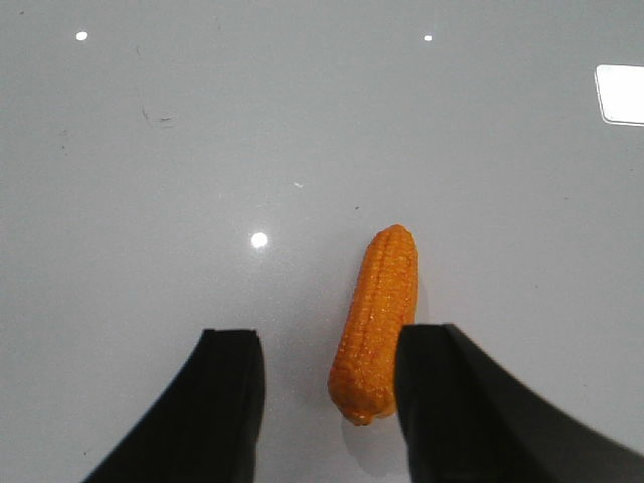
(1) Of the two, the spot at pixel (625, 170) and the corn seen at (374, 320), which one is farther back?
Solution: the spot at pixel (625, 170)
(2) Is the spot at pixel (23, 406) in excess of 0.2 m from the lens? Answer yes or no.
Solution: yes
